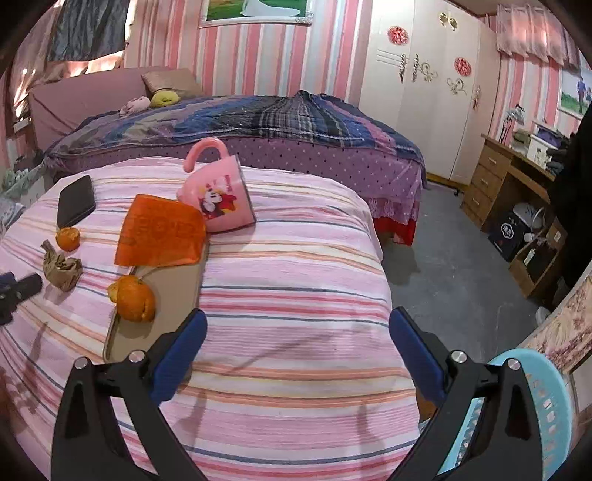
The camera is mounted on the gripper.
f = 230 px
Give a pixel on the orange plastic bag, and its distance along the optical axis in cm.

(x=161, y=231), 18 centimetres

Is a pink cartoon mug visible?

yes

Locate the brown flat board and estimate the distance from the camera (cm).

(x=174, y=296), 17 centimetres

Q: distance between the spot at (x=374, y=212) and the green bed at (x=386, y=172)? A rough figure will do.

not in view

